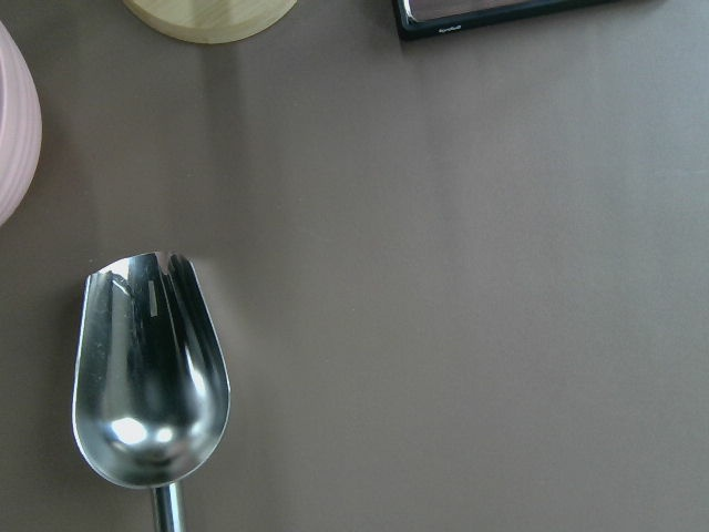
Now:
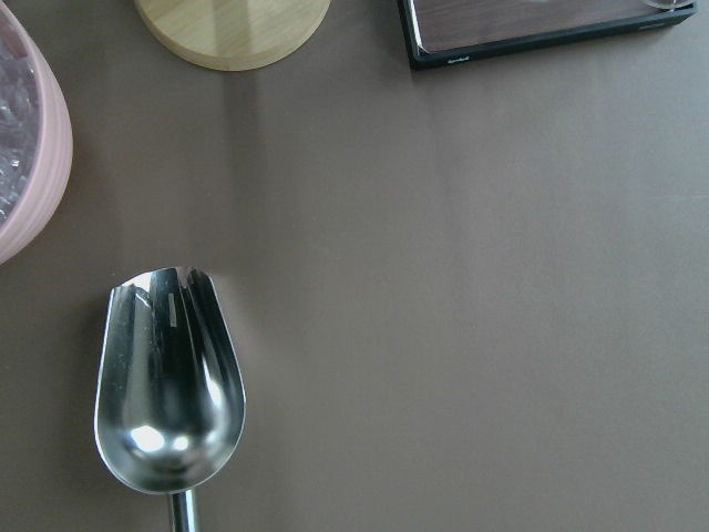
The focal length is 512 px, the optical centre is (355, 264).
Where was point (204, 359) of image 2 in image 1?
[187, 348]
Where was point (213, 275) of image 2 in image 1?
[194, 260]
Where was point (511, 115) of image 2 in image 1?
[506, 88]
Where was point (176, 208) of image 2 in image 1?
[155, 190]
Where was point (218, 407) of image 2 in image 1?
[203, 397]
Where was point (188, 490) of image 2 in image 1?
[172, 483]
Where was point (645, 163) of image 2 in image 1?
[646, 136]
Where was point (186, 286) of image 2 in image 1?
[167, 272]
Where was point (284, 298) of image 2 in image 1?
[270, 283]
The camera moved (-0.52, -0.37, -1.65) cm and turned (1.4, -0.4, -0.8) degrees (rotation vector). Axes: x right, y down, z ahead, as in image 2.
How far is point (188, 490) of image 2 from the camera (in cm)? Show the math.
Match in image 1: (172, 483)
Lens distortion: small
Without the rotation = (172, 483) rotated by (-1.4, 0.4, 0.8) degrees = (171, 495)
Parallax in x = 171 - 188 = -17 px
Pixels from centre = 171 - 355 = -184 px
Depth = (focal length * move right - pixels from centre * move ahead) / parallax = (512 * (-0.52) - (-184) * (-1.65)) / (-17) = (-266.24 - 303.6) / (-17) = -569.84 / (-17) = 33.5 cm
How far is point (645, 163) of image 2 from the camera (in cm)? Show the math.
Match in image 1: (646, 136)
Lens distortion: small
Without the rotation = (646, 136) rotated by (-1.4, 0.4, 0.8) degrees = (651, 153)
Parallax in y = 153 - 163 = -10 px
Pixels from centre = 153 - 264 = -111 px
Depth = (focal length * move down - pixels from centre * move ahead) / parallax = (512 * (-0.37) - (-111) * (-1.65)) / (-10) = (-189.44 - 183.15) / (-10) = -372.59 / (-10) = 37.3 cm
